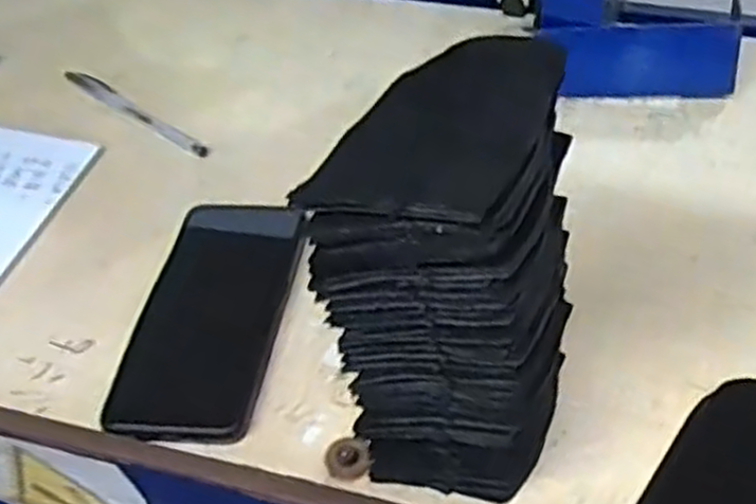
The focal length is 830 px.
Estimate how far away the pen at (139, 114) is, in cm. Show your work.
Edges: (66, 71), (208, 153)
Physical size parallel to the image plane ≈ 11.5 cm
Apparent size = √((208 - 66)² + (153 - 71)²) = 164 px
Distance = focal length · physical size / apparent size = 830 · 11.5 / 164 = 58.2 cm
